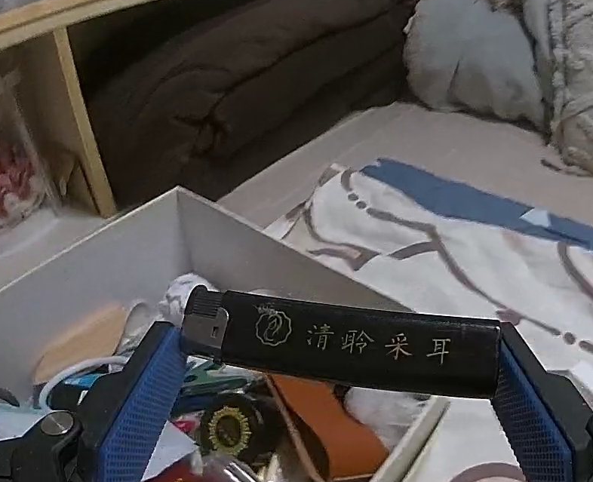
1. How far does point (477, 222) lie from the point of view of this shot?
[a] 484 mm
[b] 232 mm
[a] 484 mm
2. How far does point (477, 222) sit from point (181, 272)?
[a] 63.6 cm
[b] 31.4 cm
[b] 31.4 cm
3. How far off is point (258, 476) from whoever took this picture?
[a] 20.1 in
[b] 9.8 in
[b] 9.8 in
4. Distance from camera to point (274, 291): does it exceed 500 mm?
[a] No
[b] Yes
[a] No
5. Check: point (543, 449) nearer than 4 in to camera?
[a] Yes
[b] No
[a] Yes
